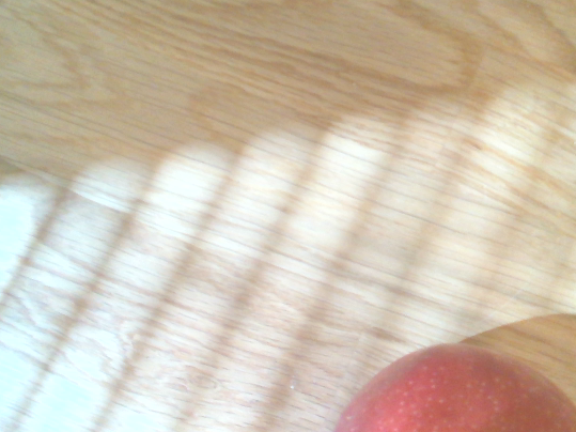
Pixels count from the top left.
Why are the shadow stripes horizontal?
They aren't; they run diagonally.

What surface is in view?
A light wood-grain surface.

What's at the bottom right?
A red apple.

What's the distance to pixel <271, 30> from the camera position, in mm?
~208 mm

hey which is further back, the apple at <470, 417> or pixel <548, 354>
pixel <548, 354>

